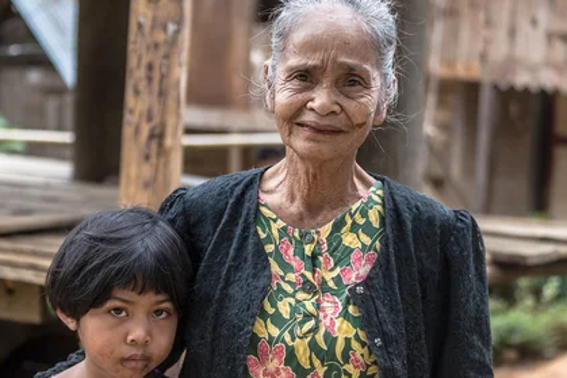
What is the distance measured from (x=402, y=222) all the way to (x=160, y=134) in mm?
2210

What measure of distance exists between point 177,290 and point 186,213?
196 millimetres

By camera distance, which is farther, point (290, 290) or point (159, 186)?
point (159, 186)

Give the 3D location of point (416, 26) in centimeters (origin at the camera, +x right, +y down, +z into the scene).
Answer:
(67, -82, 555)

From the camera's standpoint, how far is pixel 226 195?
233 cm

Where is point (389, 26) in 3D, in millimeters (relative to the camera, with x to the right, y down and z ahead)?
(218, -336, 2285)

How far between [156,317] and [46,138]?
901cm

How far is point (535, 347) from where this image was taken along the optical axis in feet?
34.9

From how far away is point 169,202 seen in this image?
2.42 metres

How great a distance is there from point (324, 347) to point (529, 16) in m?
8.71

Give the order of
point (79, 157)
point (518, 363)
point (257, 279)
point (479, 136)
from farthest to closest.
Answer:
1. point (479, 136)
2. point (518, 363)
3. point (79, 157)
4. point (257, 279)

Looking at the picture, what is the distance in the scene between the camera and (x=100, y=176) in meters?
8.75

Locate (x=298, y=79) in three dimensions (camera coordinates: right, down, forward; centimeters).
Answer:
(3, -22, 223)

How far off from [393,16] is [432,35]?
8.47 m

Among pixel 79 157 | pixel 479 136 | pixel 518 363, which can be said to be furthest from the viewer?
pixel 479 136

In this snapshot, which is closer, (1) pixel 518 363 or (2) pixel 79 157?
(2) pixel 79 157

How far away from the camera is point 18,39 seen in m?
16.3

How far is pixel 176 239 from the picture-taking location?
2285mm

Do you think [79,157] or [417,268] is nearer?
[417,268]

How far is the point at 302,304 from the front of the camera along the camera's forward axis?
2185 millimetres

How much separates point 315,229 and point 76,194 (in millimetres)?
5805

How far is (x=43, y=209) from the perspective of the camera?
6.90 m

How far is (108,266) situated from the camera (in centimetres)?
222
